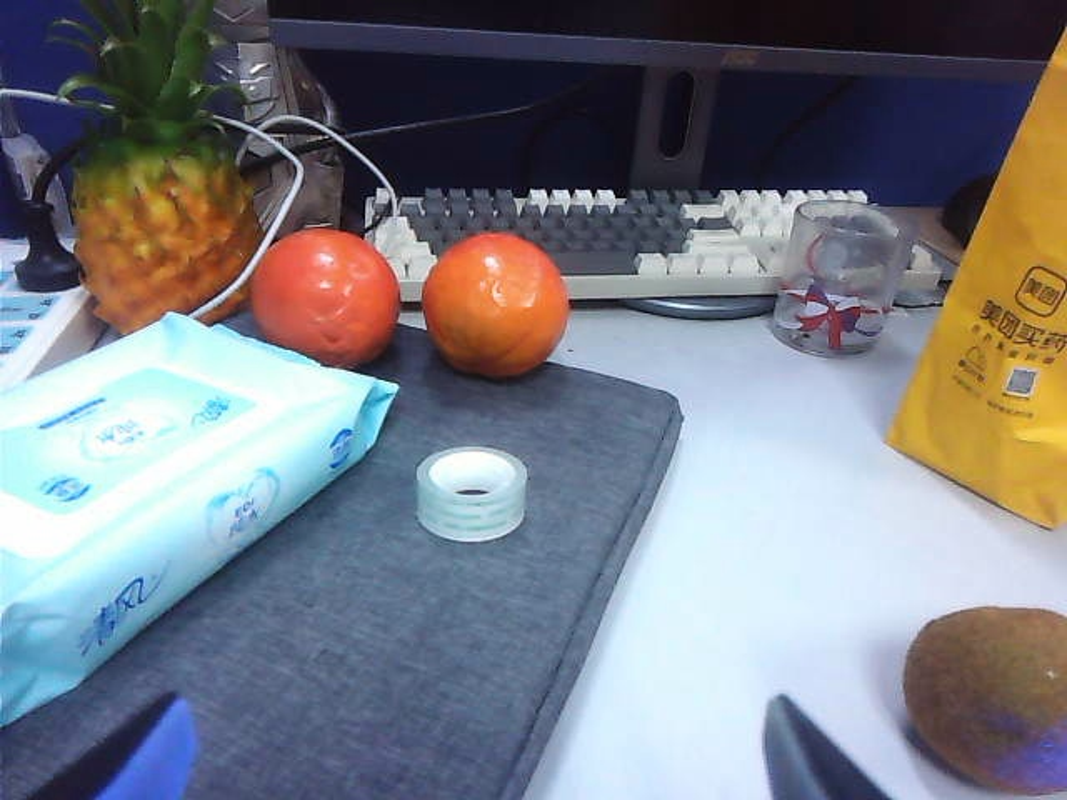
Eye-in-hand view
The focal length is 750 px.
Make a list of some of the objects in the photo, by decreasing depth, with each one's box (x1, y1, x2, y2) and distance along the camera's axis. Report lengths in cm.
white gray keyboard: [365, 188, 942, 302], 57.1 cm
black computer monitor: [268, 0, 1067, 187], 50.9 cm
clear glass cup: [772, 200, 915, 357], 49.4 cm
pineapple: [57, 0, 262, 333], 41.6 cm
orange round fruit: [252, 228, 400, 367], 38.1 cm
orange round fruit: [422, 233, 570, 378], 37.9 cm
yellow bag: [887, 35, 1067, 527], 37.1 cm
clear tape roll: [417, 447, 527, 542], 30.8 cm
blue wet wipes pack: [0, 315, 397, 725], 26.2 cm
dark gray mat: [0, 328, 682, 800], 25.3 cm
brown kiwi fruit: [904, 607, 1067, 795], 23.3 cm

